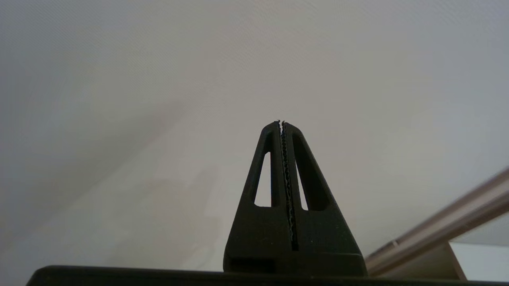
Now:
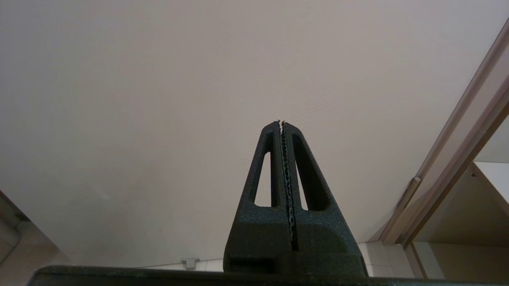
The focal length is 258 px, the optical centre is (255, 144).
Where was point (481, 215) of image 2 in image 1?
[433, 263]
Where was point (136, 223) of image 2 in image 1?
out of view
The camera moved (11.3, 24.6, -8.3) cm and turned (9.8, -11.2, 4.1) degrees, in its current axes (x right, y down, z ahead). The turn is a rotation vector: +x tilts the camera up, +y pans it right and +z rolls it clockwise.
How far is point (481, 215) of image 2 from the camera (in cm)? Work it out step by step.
Same point in image 1: (433, 263)
Lens distortion: small
Corrected for the turn = (433, 263) rotated by (-9.8, 11.2, -4.1) degrees = (562, 333)
Disparity in y = 333 - 215 = 118 px
Pixels from centre = 333 - 144 = 189 px
Depth = (focal length * move down - pixels from centre * move ahead) / disparity = (258 * 24.6 - 189 * (-8.3)) / 118 = (6346.8 - (-1568.7)) / 118 = 7915.5 / 118 = 67.1 cm
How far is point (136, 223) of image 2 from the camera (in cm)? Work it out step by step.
Same point in image 1: out of view, so can't triangulate
Depth by eye ~ 63.8 cm
